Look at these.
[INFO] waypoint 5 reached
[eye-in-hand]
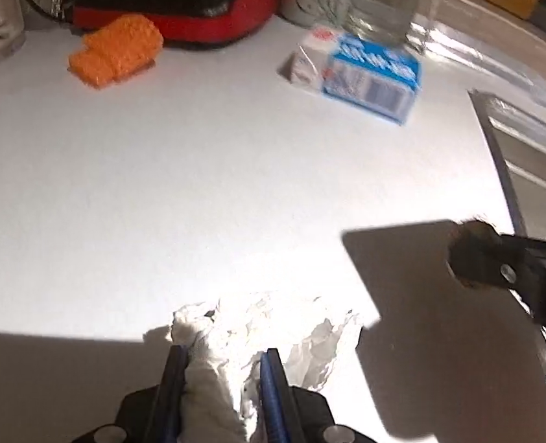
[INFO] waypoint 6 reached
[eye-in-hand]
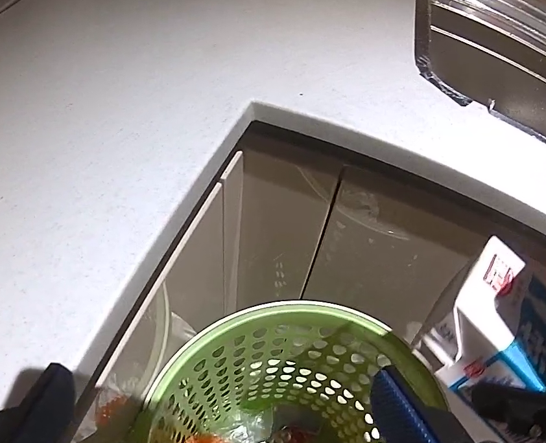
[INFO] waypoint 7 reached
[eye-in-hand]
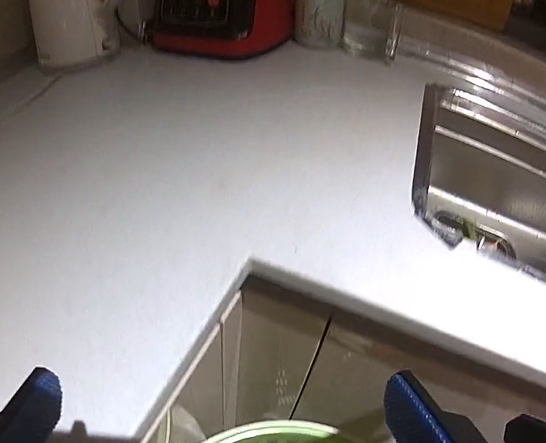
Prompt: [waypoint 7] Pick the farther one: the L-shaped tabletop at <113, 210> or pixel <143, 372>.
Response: The L-shaped tabletop at <113, 210>.

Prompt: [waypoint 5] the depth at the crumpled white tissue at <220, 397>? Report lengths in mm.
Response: 99 millimetres.

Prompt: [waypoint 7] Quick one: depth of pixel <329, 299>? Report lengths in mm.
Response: 283 millimetres.

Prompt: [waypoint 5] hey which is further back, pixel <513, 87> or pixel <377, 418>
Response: Pixel <513, 87>.

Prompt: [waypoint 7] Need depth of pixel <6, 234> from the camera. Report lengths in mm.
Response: 289 millimetres.

